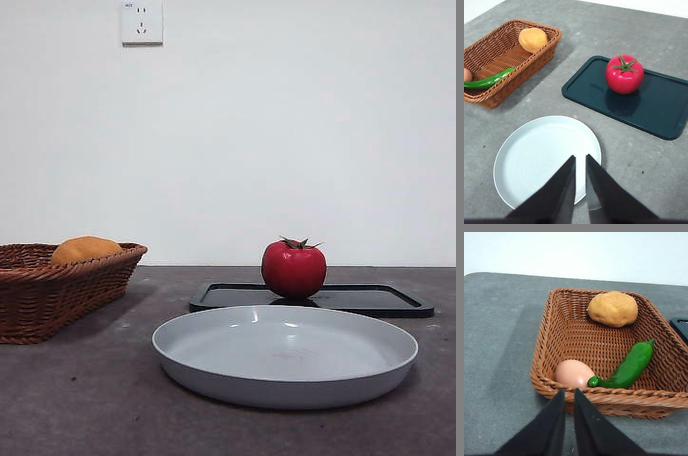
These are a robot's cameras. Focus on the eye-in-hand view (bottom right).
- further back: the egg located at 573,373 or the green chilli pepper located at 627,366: The green chilli pepper.
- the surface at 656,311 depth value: 14.9 inches.
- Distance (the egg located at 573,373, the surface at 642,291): 20.2 inches.
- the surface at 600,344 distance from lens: 14.7 inches.
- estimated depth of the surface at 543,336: 11.0 inches.
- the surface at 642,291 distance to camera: 26.3 inches.
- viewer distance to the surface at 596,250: 26.7 inches.
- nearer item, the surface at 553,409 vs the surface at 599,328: The surface at 553,409.
